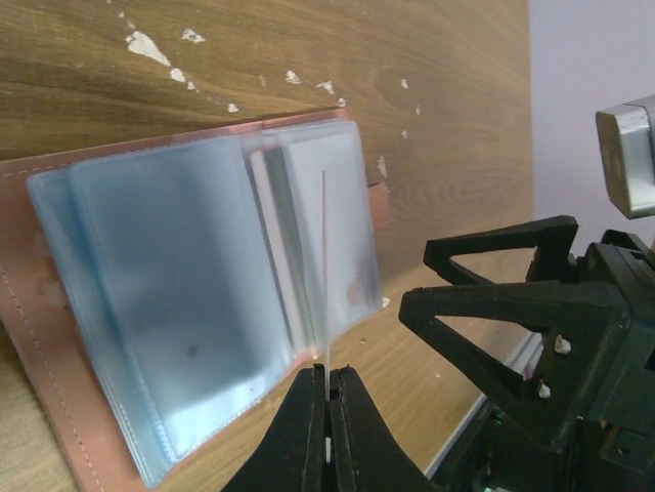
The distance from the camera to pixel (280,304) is 16.3 centimeters.
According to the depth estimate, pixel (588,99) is 51.2 centimeters from the camera.
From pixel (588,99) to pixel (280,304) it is 54.3 centimeters.
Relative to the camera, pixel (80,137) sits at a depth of 11.1 centimeters.
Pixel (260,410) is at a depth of 16.6 centimeters.
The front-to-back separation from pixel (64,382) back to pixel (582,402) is 3.5 centimeters.
